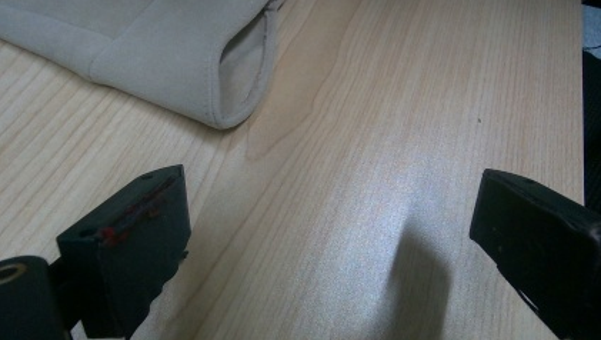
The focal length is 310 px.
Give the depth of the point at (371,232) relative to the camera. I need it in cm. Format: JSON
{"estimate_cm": 10.8}
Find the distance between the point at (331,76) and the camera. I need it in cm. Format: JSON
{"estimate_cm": 13.7}
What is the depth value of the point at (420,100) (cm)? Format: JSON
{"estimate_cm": 13.6}
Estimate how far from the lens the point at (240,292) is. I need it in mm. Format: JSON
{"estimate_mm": 96}
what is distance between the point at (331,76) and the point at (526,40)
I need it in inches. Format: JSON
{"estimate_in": 4.3}
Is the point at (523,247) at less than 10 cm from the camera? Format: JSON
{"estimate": true}
